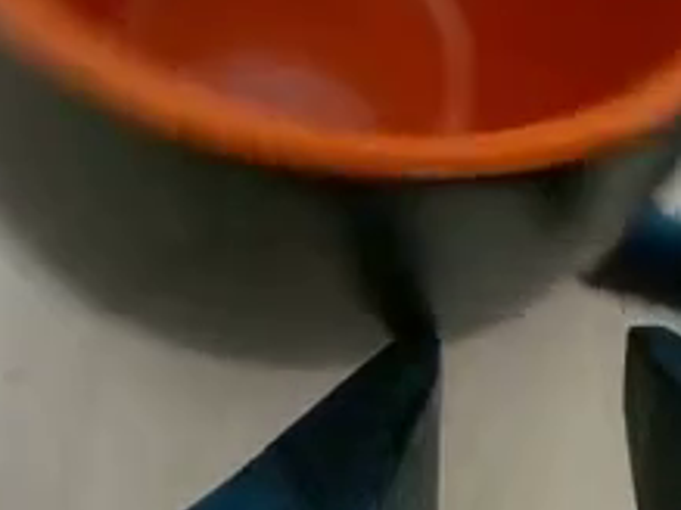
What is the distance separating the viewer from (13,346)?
6.97 inches

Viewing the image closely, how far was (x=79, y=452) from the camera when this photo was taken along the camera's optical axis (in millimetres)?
175

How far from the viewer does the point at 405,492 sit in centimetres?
7.7

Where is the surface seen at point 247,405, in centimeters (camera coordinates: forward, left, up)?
(18.0, 1.6, -2.6)

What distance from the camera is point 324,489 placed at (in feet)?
0.229

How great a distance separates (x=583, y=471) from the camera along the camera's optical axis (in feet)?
0.608

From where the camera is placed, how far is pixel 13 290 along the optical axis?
179 mm

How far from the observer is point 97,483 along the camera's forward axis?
0.175 metres

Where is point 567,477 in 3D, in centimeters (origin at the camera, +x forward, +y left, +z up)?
(18.5, -4.2, -4.1)

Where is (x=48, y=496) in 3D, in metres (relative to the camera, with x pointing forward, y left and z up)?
(0.174, 0.048, -0.039)

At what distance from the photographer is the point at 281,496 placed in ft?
0.227

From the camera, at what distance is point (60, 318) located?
0.179 m
